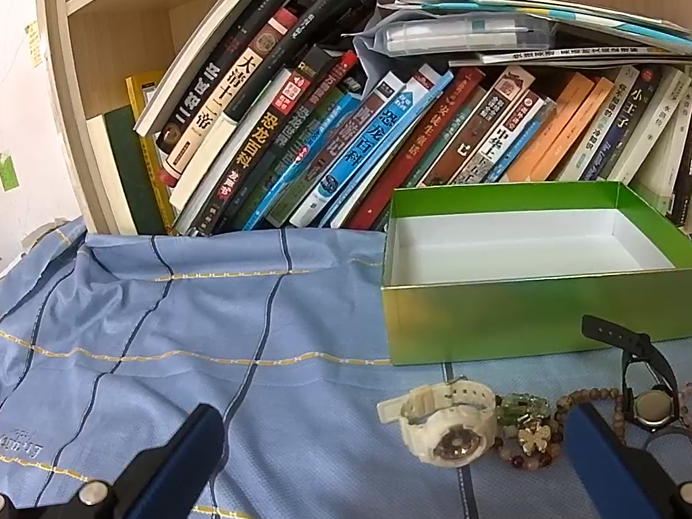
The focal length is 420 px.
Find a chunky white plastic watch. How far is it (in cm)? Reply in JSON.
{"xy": [447, 420], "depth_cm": 22.9}
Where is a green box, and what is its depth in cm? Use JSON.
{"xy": [495, 292], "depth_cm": 28.1}
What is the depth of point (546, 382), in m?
0.293
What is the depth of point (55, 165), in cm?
62.0
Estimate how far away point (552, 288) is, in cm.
27.8
